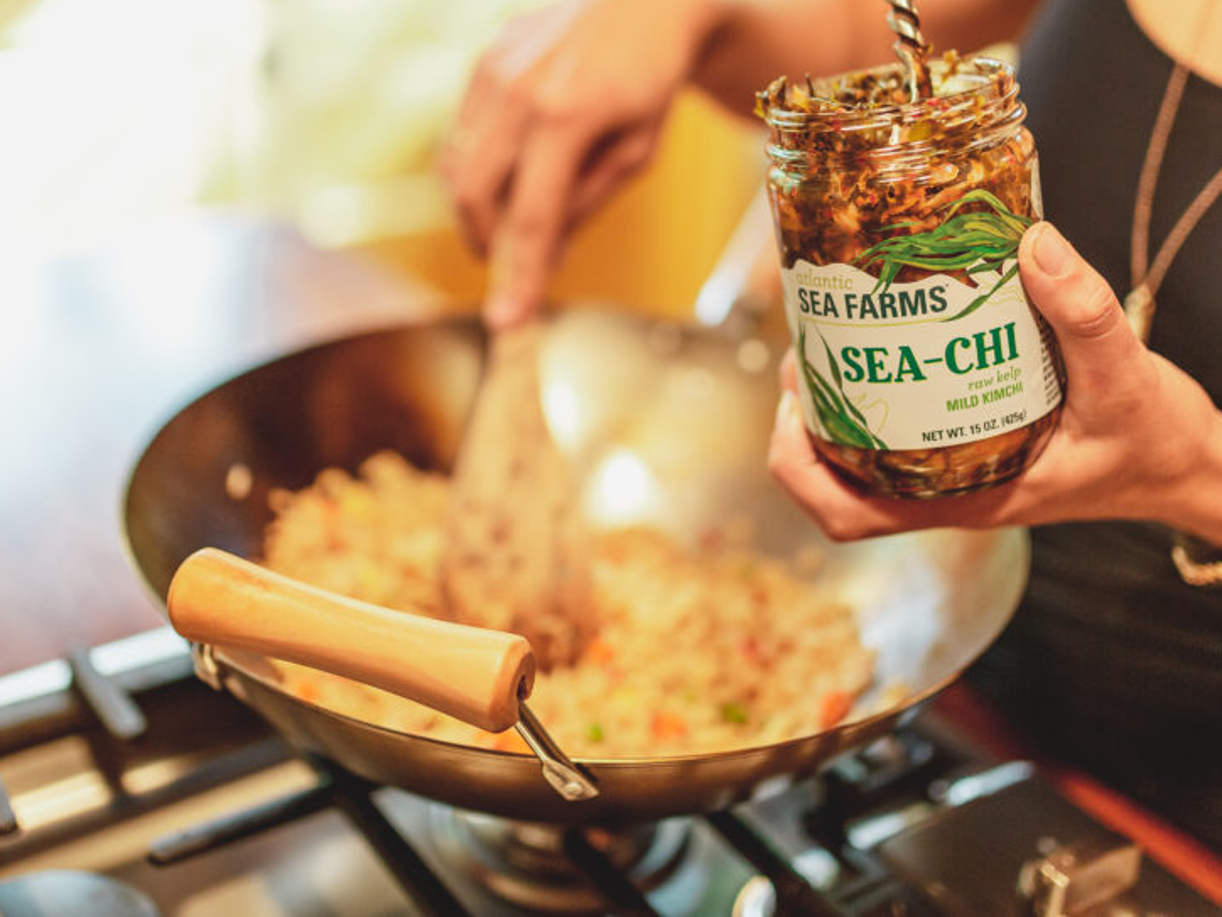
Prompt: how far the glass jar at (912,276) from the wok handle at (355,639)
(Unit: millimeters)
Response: 195 millimetres

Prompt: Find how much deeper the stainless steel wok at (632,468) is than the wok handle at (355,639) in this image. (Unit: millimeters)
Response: 357 millimetres

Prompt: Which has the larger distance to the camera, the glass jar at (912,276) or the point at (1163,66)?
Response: the point at (1163,66)

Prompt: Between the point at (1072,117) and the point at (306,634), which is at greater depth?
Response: the point at (1072,117)

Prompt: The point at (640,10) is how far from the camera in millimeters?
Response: 1009 millimetres

